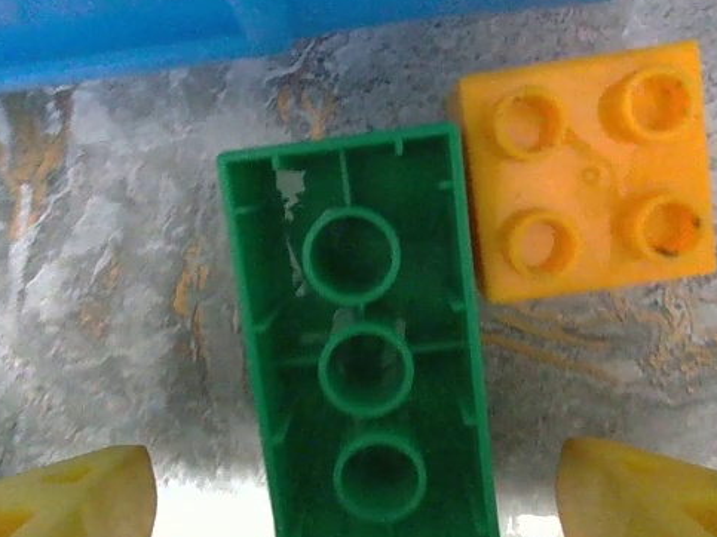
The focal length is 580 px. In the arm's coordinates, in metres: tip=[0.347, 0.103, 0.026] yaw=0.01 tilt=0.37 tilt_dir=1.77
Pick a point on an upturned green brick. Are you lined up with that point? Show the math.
Upturned green brick: pixel (365, 370)
Going straight down, the gripper lands at: (357, 470)
Offset right in the picture ~ 0.001 m
Offset up in the picture ~ 0.016 m
Picture right, in the arm's axes = (cos(yaw), sin(yaw)) = (cos(0.01), sin(0.01)) = (1.000, 0.010)
Picture up, in the arm's axes = (-sin(yaw), cos(yaw)) = (-0.010, 1.000)
Move = offset right * picture right + offset up * picture up = 0.001 * (1.000, 0.010) + 0.016 * (-0.010, 1.000) = (0.001, 0.016) m
New position = tip + move = (0.347, 0.103) + (0.001, 0.016) = (0.348, 0.119) m
Length of the move = sqrt(0.001**2 + 0.016**2) = 0.016 m
Lined up (within 0.02 m)? 0.016 < 0.02, so yes
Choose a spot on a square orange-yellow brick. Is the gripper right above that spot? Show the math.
Square orange-yellow brick: pixel (587, 177)
Going straight down, the gripper lands at: (357, 470)
Offset right in the picture ~ 0.032 m
Offset up in the picture ~ 0.046 m
Picture right, in the arm's axes = (cos(yaw), sin(yaw)) = (cos(0.01), sin(0.01)) = (1.000, 0.010)
Picture up, in the arm's axes = (-sin(yaw), cos(yaw)) = (-0.010, 1.000)
Move = offset right * picture right + offset up * picture up = 0.032 * (1.000, 0.010) + 0.046 * (-0.010, 1.000) = (0.032, 0.046) m
New position = tip + move = (0.347, 0.103) + (0.032, 0.046) = (0.379, 0.149) m
Length of the move = sqrt(0.032**2 + 0.046**2) = 0.056 m
Lined up (within 0.02 m)? 0.056 >= 0.02, so no
